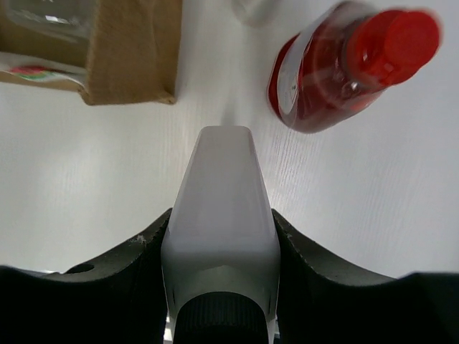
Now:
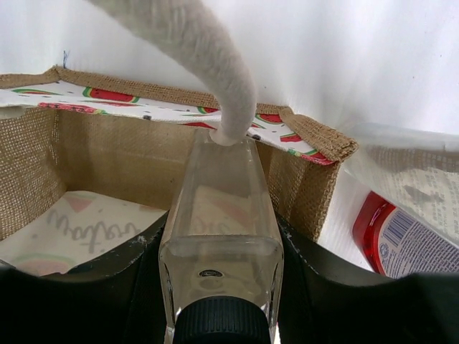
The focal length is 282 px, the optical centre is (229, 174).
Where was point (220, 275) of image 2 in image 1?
moved
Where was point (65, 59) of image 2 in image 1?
out of view
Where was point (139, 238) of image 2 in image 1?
on the gripper
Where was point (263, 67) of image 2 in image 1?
out of view
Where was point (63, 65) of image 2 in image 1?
out of view
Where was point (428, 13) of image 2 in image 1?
out of view
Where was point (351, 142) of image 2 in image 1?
out of view
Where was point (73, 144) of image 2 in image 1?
out of view
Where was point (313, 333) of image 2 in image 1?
on the gripper
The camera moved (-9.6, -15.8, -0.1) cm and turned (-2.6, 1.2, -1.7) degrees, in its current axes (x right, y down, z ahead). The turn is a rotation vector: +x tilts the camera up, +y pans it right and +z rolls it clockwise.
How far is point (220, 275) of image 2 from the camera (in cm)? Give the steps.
Same point in image 1: it moved, so can't triangulate
Estimated depth ≈ 9.4 cm
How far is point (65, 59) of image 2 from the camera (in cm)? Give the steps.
Same point in image 1: out of view, so can't triangulate
Estimated depth ≈ 25.6 cm
